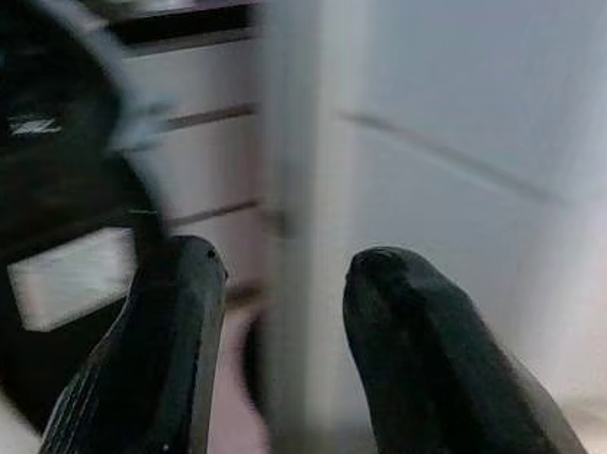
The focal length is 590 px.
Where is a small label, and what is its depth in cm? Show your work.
Pixel: (66, 282)
Opposite edges: (18, 302), (134, 257)
Apparent size = √((134 − 18)² + (302 − 257)²) = 124 px
Actual size ≈ 7.8 cm
Depth = focal length × actual size / apparent size = 590 × 7.8 / 124 = 37.1 cm
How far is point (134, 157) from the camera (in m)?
0.372
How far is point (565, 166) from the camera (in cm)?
20.4
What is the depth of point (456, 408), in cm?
6.2
